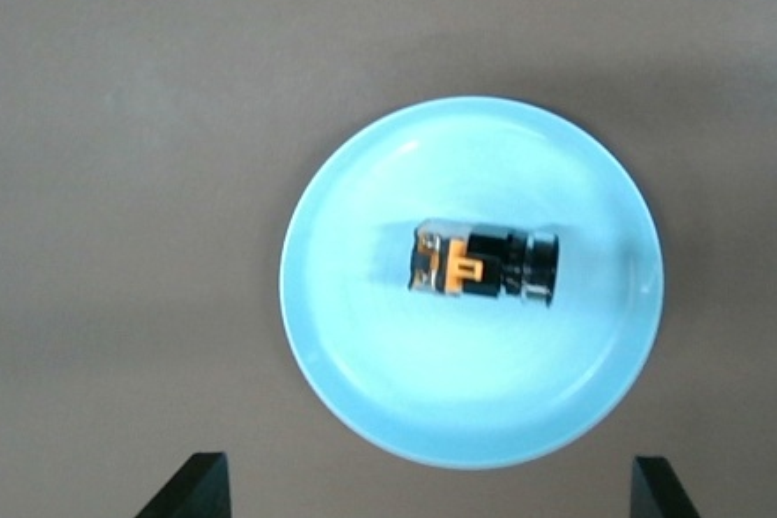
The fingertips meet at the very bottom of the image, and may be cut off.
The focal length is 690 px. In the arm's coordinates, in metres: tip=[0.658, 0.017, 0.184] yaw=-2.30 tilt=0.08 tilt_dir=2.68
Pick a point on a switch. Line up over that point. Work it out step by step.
Switch: pixel (480, 265)
Going straight down, the gripper lands at: (444, 300)
Error right in the image ≈ 0.017 m
Error up in the image ≈ 0.025 m
Image right, in the arm's axes = (cos(yaw), sin(yaw)) = (cos(-2.30), sin(-2.30)) = (-0.666, -0.746)
Image up, in the arm's axes = (-sin(yaw), cos(yaw)) = (0.746, -0.666)
Move = error right × image right + error up × image up = 0.017 × (-0.666, -0.746) + 0.025 × (0.746, -0.666) = (0.007, -0.029) m
Target = tip + move = (0.658, 0.017) + (0.007, -0.029) = (0.665, -0.012) m
Length of the move = √(0.007² + (-0.029)²) = 0.030 m
Lined up to begin with (within 0.02 m)? 0.030 ≥ 0.02, so no
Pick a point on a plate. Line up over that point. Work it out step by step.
Plate: pixel (362, 367)
Going straight down, the gripper lands at: (444, 300)
Error right in the image ≈ -0.043 m
Error up in the image ≈ -0.034 m
Image right, in the arm's axes = (cos(yaw), sin(yaw)) = (cos(-2.30), sin(-2.30)) = (-0.666, -0.746)
Image up, in the arm's axes = (-sin(yaw), cos(yaw)) = (0.746, -0.666)
Move = error right × image right + error up × image up = -0.043 × (-0.666, -0.746) + (-0.034) × (0.746, -0.666) = (0.003, 0.055) m
Target = tip + move = (0.658, 0.017) + (0.003, 0.055) = (0.661, 0.072) m
Length of the move = √(0.003² + 0.055²) = 0.055 m
Lined up to begin with (within 0.02 m)? 0.055 ≥ 0.02, so no
